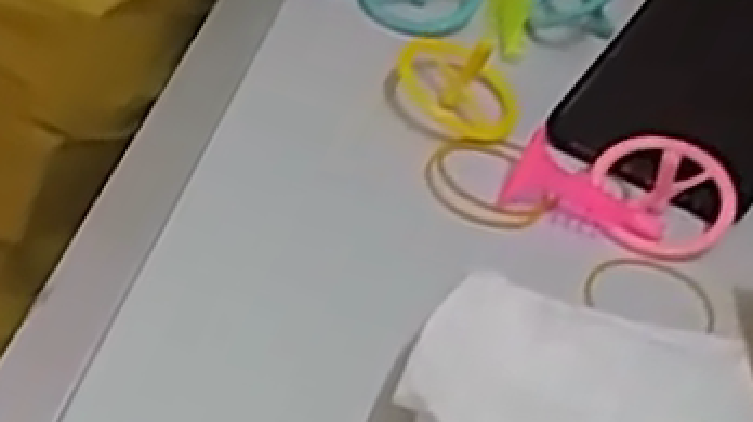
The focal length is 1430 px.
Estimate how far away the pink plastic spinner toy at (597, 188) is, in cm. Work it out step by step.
Edges: (524, 149), (734, 222)
True size ≈ 7.8 cm
Size in the image = √((734 − 524)² + (222 − 149)²) = 222 px
Distance = focal length × true size / size in the image = 1430 × 7.8 / 222 = 50.2 cm
